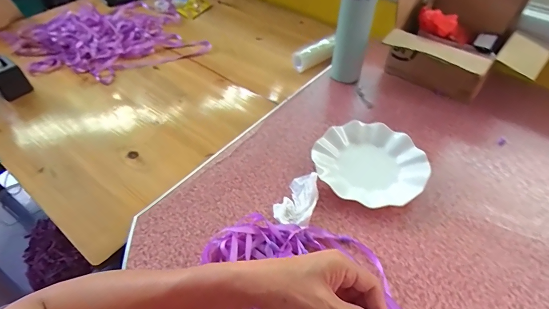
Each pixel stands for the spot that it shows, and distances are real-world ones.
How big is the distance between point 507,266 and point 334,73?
1.537ft

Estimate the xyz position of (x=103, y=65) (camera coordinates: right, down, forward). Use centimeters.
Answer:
(-42.5, -21.9, 81.1)

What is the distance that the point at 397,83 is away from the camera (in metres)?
0.742

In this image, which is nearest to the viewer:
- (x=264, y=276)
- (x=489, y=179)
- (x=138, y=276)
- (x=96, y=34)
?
(x=264, y=276)

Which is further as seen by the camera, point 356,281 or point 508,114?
point 508,114

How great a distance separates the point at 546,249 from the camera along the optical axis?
476 millimetres

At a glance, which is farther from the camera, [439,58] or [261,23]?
[261,23]

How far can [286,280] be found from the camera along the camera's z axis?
0.958 ft

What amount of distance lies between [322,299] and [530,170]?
50.6 cm

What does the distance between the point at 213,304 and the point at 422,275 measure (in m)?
0.296

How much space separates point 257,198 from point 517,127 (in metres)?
0.532

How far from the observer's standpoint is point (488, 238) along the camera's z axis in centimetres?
48.1

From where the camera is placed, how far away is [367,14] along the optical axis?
0.620m

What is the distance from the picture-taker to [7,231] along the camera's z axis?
1.183m

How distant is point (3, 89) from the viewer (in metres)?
0.710

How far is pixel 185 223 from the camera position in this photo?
50.1 centimetres

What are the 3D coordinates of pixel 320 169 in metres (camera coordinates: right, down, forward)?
(0.077, 0.026, 0.552)

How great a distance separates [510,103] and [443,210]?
358 millimetres

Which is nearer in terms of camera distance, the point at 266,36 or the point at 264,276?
the point at 264,276

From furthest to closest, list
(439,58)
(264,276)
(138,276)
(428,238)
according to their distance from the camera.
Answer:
1. (439,58)
2. (428,238)
3. (138,276)
4. (264,276)

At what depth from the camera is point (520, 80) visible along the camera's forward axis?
742 millimetres

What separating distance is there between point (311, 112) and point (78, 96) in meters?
0.565

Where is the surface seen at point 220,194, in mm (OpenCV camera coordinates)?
(-89, 67, 538)
